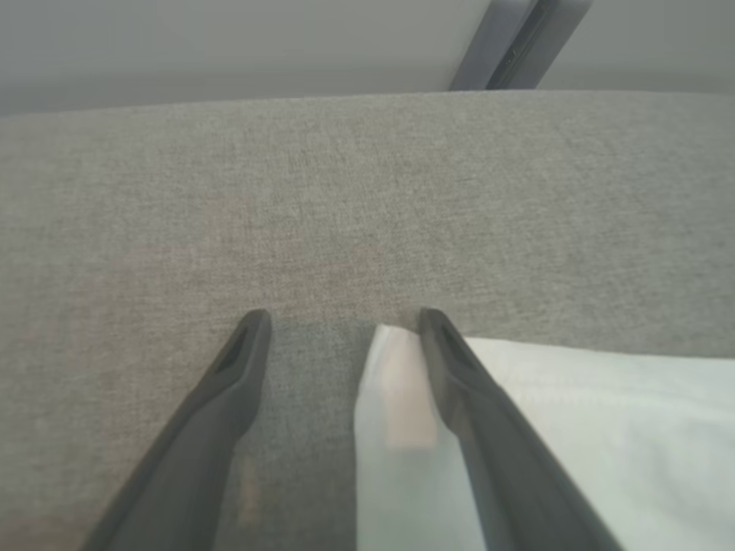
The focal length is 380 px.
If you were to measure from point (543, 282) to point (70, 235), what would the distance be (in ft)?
0.435

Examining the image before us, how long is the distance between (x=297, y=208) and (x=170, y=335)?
5.0 centimetres

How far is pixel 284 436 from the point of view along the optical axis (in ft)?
0.262

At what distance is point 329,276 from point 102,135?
88mm

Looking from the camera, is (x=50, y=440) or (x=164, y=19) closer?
(x=50, y=440)

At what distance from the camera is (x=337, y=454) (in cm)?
8.3

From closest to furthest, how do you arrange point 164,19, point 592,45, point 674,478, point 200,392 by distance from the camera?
point 200,392 → point 674,478 → point 164,19 → point 592,45

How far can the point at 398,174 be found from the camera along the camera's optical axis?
124 mm

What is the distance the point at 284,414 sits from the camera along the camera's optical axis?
0.082 meters

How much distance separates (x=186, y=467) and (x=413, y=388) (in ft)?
0.176

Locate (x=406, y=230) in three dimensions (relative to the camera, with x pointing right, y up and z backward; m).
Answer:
(0.012, 0.013, -0.112)

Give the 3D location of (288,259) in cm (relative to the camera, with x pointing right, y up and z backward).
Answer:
(-2.1, 0.4, -10.1)

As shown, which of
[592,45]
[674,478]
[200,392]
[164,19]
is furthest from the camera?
[592,45]

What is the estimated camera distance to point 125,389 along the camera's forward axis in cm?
8.1

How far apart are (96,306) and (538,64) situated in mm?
509

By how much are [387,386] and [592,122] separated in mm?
135

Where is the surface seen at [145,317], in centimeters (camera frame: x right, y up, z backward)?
(-5.4, -1.0, -8.8)

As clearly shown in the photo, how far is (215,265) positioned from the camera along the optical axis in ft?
0.323

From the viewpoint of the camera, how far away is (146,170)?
0.362 feet

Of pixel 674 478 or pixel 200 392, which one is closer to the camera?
pixel 200 392

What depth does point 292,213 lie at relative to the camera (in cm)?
11.1

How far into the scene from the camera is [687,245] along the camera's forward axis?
129 mm

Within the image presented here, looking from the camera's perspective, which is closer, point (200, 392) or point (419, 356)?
point (200, 392)
